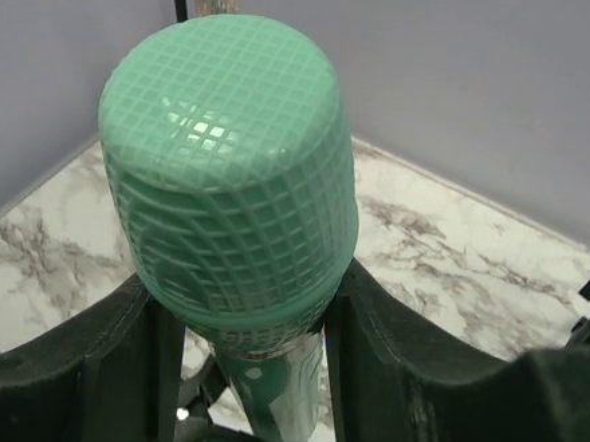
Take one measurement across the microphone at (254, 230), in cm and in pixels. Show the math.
Physical size ~ 4.1 cm
Endpoints: (131, 251), (356, 214)
Apparent size = sqrt((356 - 131)**2 + (251 - 214)**2) = 228 px
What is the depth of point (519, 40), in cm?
49.4
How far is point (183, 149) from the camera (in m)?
0.07
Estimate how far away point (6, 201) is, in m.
0.65
